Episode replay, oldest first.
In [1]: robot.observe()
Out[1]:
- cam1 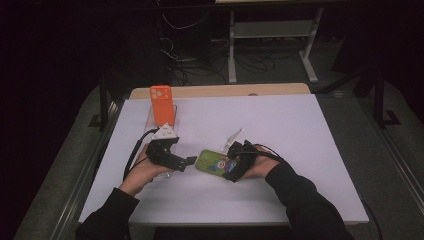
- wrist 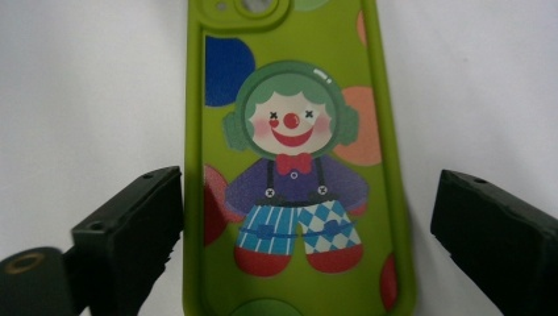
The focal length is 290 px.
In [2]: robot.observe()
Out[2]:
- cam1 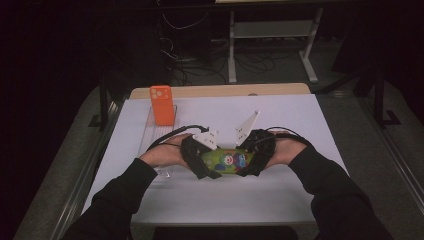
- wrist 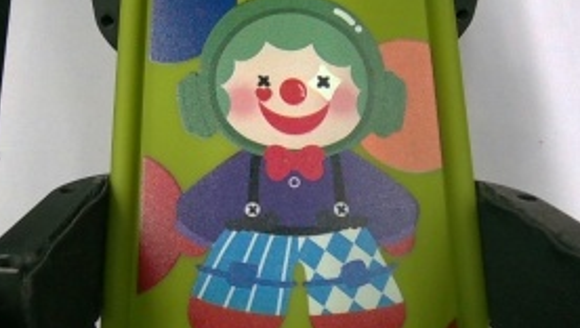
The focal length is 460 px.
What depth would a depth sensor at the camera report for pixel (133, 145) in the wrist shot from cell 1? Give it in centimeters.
Roughly 11.1 centimetres
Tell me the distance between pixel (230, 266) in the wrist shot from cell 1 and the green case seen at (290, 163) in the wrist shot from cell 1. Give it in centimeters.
Roughly 3.8 centimetres
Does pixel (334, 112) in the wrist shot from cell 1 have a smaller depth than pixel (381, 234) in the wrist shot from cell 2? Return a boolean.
False
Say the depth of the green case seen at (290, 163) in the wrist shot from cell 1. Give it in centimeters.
Roughly 9.8 centimetres
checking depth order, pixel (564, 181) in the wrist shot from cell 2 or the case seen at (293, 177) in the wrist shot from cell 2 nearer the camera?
The case seen at (293, 177) in the wrist shot from cell 2
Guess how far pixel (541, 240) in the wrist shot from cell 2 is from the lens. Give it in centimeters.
Roughly 6.9 centimetres
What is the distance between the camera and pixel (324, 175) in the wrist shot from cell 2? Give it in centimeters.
Roughly 8.2 centimetres
